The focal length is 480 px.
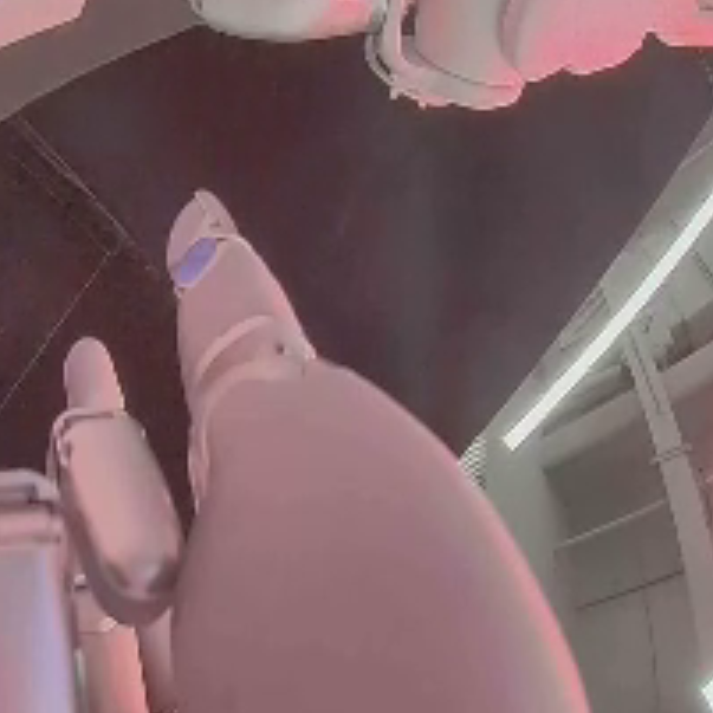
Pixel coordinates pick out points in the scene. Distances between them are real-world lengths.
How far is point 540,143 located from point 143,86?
87.3cm

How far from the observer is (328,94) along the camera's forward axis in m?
0.958

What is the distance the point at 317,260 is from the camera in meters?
1.080

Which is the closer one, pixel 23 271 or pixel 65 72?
pixel 65 72

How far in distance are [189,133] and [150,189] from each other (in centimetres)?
12.4

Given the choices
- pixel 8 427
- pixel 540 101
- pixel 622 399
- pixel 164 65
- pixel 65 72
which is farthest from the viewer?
pixel 622 399

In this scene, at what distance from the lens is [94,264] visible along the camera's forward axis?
78.9 cm

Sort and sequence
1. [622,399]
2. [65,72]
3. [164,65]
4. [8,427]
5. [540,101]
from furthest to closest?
[622,399] > [540,101] > [164,65] > [8,427] > [65,72]

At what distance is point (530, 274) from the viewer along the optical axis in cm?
119.9

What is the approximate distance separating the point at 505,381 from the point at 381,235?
0.486 m

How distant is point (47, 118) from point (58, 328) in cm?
34.3

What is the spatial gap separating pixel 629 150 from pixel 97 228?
1.265 meters

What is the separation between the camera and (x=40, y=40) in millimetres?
293

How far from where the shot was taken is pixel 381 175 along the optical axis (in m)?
1.043

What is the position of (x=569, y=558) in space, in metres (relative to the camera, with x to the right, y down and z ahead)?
(1.236, 0.856, 2.524)

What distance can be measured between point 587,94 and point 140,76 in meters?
0.991

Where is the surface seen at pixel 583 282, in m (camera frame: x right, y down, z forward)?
(0.609, -0.167, 1.240)

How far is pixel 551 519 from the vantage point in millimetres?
2502

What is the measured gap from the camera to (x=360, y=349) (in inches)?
46.63

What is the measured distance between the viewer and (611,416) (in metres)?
2.877

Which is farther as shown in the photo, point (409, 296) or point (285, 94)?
point (409, 296)

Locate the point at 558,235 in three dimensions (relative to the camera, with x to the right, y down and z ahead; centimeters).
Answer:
(51.3, -24.6, 117.7)

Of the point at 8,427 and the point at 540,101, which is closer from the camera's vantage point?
the point at 8,427
